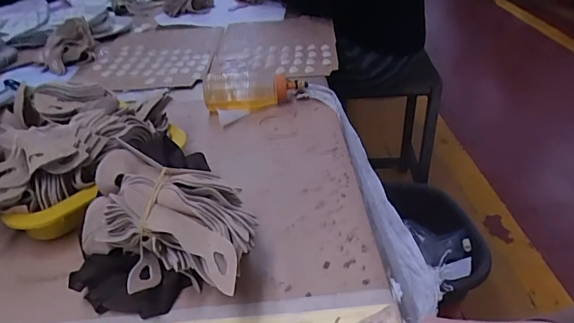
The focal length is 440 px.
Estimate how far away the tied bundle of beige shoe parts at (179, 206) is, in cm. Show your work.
Opposite edges: (83, 220), (257, 221)
Actual span ≈ 13.7 cm
Apparent span = √((257 − 83)² + (221 − 220)²) = 174 px
Distance from the camera = focal length × actual span / apparent span = 440 × 13.7 / 174 = 34.6 cm
